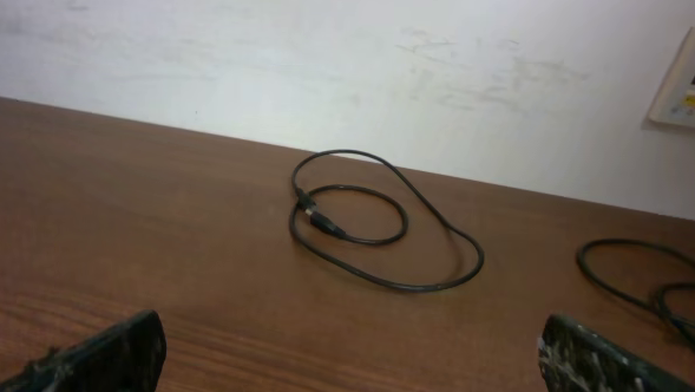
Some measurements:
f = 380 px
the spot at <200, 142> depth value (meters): 0.623
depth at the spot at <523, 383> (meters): 0.292
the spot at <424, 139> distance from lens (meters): 0.598
